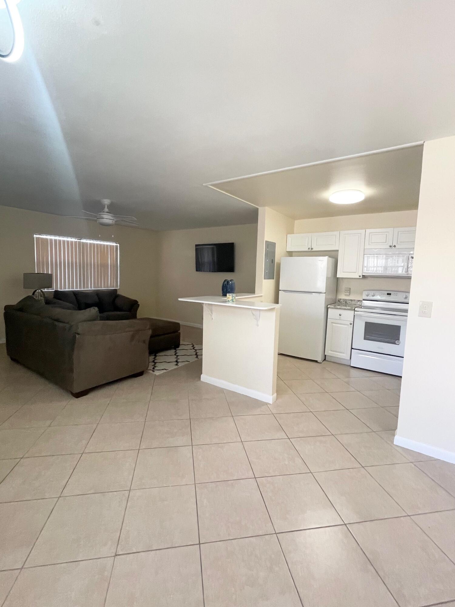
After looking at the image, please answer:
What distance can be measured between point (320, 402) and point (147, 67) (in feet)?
9.96

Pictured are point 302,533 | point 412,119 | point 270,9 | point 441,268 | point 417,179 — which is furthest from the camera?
point 417,179

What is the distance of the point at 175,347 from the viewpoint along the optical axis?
4.84 meters

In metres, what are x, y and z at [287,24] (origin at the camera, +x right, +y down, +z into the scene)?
(0.24, -1.11, 1.12)

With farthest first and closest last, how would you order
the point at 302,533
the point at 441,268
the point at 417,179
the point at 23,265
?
the point at 23,265 > the point at 417,179 > the point at 441,268 > the point at 302,533

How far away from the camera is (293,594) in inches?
47.3

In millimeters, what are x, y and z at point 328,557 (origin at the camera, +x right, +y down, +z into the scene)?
(489, 1229, 1365)

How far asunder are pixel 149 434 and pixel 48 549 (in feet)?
3.23

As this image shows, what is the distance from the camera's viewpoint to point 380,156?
89.9 inches

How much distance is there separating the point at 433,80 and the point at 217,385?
10.1ft

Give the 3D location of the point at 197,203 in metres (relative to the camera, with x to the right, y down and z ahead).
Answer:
(-0.43, -1.44, 4.07)

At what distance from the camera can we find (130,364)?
10.9 ft

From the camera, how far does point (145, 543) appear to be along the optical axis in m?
1.41

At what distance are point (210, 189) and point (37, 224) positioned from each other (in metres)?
3.66

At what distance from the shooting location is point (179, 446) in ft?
7.12

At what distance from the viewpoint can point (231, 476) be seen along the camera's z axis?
1870 mm

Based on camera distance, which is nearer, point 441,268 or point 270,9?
point 270,9

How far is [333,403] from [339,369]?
1153mm

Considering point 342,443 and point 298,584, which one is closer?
point 298,584

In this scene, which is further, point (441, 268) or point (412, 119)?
point (441, 268)

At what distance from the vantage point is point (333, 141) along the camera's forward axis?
207cm

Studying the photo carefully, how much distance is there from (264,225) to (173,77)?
110 inches

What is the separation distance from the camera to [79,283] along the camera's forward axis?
5.74 meters
